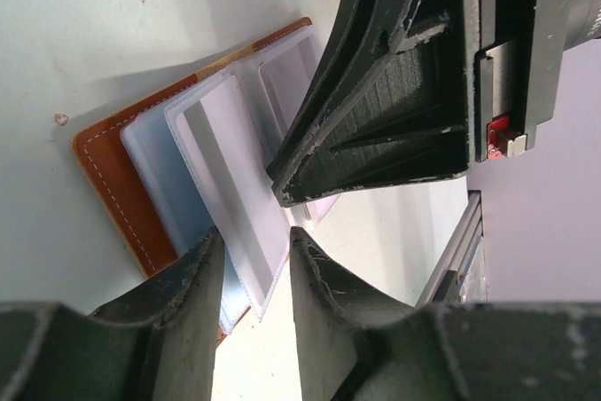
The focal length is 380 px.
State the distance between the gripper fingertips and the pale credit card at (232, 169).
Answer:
Approximately 0.027 metres.
